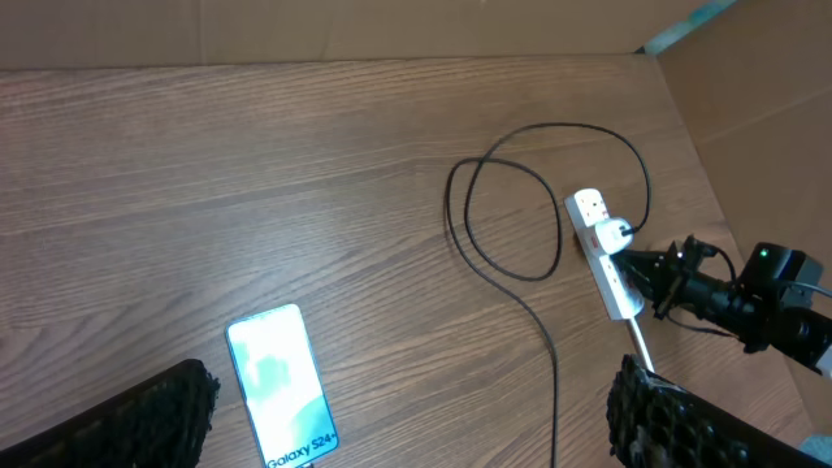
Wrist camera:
Query: How far is the phone from where the picture was taken in inches? Leave out the unit.
Result: 17.0
Query: Does aligning the hand with the phone involve moving right? Reply YES or NO.
Result: NO
